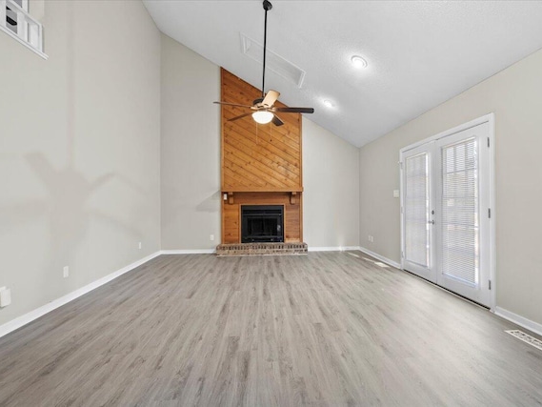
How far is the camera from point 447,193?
10.9 ft

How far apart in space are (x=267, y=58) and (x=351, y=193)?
11.8 ft

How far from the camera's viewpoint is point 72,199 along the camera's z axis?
10.4 ft

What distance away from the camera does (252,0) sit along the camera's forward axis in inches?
149

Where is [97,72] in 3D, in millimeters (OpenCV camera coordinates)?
(-2411, -1822, 3649)

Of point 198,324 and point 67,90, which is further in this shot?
point 67,90

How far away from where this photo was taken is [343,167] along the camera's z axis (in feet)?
20.8

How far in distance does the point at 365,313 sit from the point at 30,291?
3328 millimetres

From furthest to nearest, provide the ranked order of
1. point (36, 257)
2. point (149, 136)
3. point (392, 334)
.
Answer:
1. point (149, 136)
2. point (36, 257)
3. point (392, 334)

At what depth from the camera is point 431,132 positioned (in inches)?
143

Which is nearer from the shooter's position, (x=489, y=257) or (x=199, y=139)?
(x=489, y=257)

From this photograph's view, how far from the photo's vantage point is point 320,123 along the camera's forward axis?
20.1 feet

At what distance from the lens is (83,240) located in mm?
3339

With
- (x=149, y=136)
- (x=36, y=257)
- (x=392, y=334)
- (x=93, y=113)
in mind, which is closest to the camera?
(x=392, y=334)

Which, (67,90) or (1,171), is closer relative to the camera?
(1,171)

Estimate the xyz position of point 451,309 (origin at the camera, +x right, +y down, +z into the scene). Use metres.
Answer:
(1.94, 1.14, 2.70)

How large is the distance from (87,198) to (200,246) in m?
2.93

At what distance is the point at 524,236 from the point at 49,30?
205 inches

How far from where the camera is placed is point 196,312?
2.70 metres

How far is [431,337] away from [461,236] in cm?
153

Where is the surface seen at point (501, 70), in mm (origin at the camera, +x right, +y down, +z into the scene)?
(2326, -1342, 2507)

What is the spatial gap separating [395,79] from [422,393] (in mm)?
3528

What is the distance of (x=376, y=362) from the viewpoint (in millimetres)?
1780
